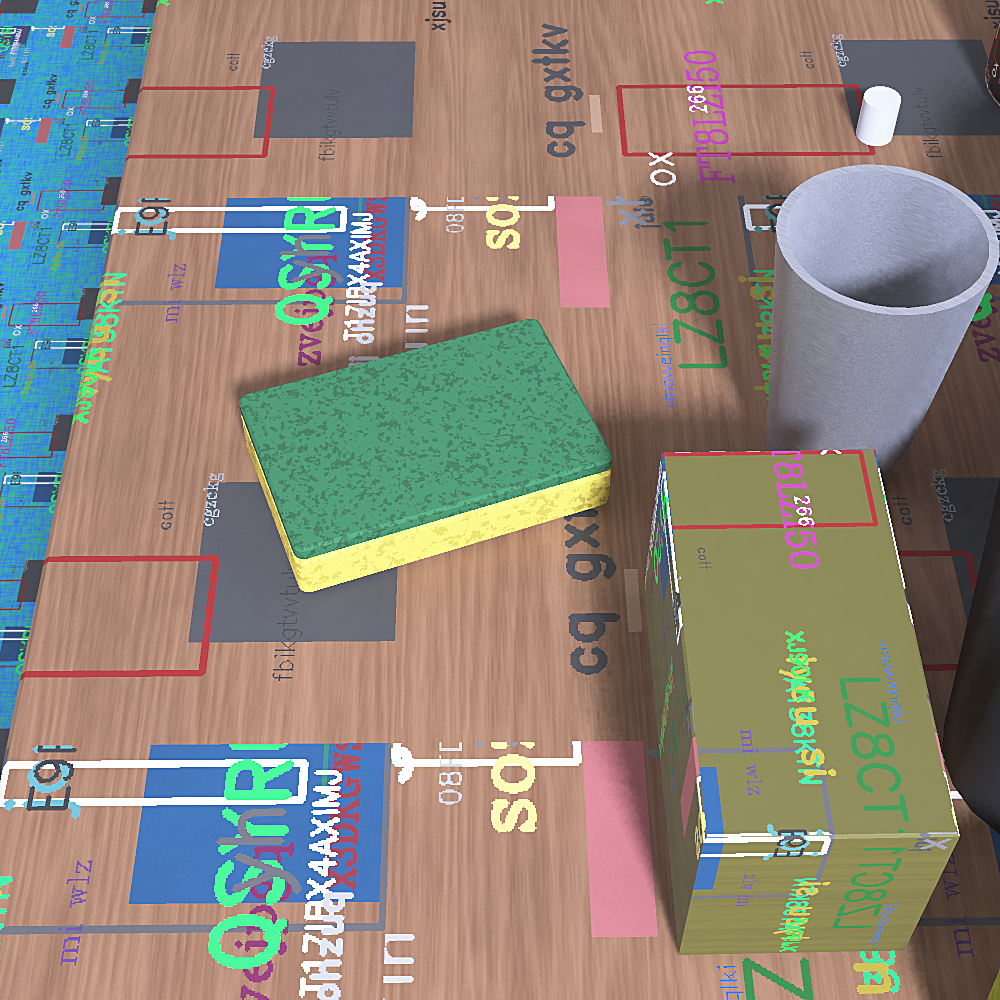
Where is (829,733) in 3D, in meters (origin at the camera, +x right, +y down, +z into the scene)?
(0.084, 0.060, 0.416)

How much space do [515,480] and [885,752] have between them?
16.3 cm

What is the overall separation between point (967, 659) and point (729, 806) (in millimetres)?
118

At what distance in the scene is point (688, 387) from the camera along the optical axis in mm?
586

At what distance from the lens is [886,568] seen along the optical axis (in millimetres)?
449

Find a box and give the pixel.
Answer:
(790, 707)

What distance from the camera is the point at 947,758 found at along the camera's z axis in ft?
1.60

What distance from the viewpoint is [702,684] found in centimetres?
42.5

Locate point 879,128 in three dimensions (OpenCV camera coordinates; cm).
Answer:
(15.5, -15.1, 66.3)

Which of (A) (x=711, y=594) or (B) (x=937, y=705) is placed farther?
(B) (x=937, y=705)

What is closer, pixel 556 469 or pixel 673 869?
pixel 673 869

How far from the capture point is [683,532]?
456mm

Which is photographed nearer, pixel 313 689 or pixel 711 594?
pixel 711 594

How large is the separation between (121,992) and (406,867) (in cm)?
8.5

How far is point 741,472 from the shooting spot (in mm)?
470

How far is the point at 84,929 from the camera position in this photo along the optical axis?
0.46 metres

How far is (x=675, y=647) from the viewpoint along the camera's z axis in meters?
0.45

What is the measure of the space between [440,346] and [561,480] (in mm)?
70

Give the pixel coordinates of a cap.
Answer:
(878, 116)
